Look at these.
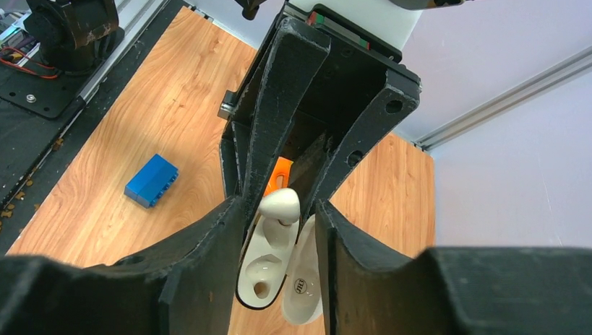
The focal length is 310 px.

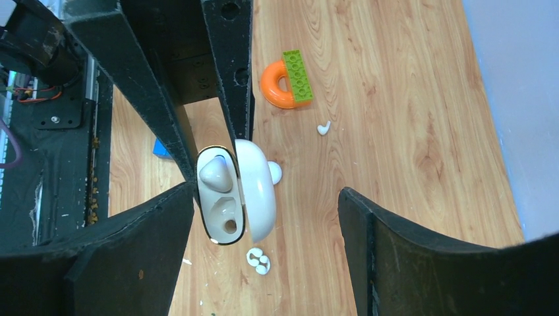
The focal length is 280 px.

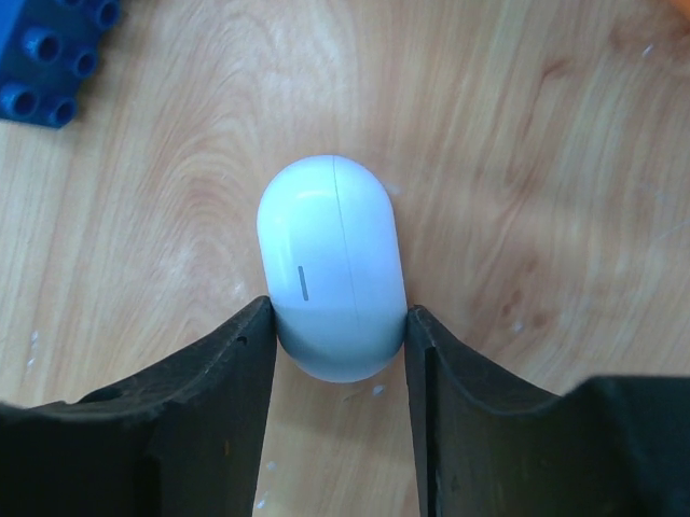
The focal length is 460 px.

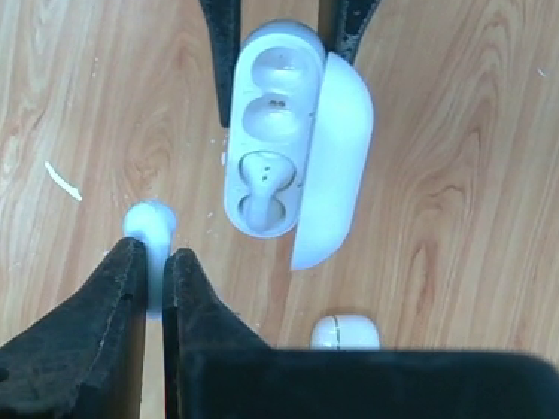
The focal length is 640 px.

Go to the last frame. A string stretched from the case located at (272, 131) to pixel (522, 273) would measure 344 mm.
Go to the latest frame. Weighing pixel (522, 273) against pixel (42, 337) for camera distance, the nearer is pixel (42, 337).
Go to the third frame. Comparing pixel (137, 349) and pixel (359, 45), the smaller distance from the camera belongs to pixel (359, 45).
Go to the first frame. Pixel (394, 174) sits 734 mm from the camera.
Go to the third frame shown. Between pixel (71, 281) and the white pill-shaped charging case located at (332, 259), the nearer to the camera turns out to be the white pill-shaped charging case located at (332, 259).
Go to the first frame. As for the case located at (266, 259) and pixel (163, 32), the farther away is pixel (163, 32).
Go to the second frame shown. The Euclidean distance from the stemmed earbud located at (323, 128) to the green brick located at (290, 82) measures 98 mm.
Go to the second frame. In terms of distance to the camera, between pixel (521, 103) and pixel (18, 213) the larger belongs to pixel (521, 103).
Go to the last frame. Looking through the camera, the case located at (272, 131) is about 180 mm away.
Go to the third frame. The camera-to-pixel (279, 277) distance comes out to 131 mm.
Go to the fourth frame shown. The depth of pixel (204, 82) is 414 mm.
